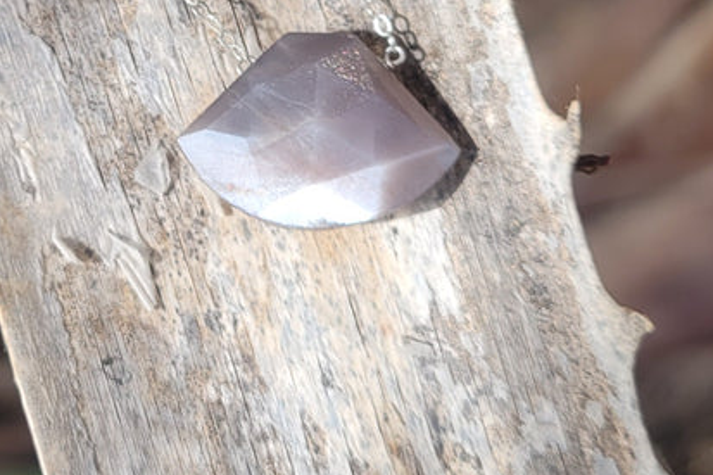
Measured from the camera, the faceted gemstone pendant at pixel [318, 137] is 105 millimetres away.
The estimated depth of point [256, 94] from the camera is 106 millimetres.
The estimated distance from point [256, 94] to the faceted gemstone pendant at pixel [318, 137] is 6 millimetres.
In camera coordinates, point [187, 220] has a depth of 110 millimetres.
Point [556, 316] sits 104 millimetres from the camera.
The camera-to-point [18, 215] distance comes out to 111 millimetres.
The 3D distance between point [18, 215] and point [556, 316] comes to 46 millimetres.
